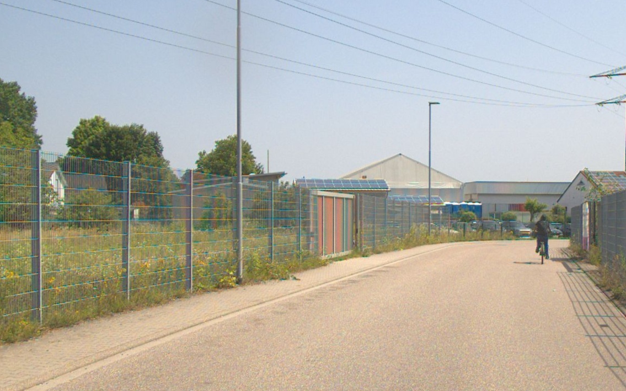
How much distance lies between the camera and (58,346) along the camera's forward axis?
9.81 m

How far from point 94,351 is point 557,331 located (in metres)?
5.98

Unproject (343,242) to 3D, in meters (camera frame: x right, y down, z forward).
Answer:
(1.02, 1.51, 29.75)

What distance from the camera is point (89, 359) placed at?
899 cm

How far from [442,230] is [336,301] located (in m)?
39.3

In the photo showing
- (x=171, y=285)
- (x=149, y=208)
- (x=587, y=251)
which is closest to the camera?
(x=149, y=208)

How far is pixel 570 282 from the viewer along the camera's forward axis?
2086cm

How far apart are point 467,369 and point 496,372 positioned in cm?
32

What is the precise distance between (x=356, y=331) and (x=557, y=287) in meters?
9.12

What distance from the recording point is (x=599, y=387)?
26.0 ft

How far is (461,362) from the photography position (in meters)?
9.15

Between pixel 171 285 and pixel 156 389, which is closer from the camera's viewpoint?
pixel 156 389

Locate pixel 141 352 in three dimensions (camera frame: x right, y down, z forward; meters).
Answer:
(-1.84, 1.62, 9.77)

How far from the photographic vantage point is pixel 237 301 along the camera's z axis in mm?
14800

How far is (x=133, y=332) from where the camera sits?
11020mm

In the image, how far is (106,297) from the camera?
12.6 metres

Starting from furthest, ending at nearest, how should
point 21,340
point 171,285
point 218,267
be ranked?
point 218,267, point 171,285, point 21,340

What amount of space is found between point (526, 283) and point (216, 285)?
746cm

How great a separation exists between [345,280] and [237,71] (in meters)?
5.09

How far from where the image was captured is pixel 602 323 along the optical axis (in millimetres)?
12740

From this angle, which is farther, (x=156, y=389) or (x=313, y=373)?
(x=313, y=373)

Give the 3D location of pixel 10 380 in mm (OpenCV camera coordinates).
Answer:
(-2625, 1534, 7945)
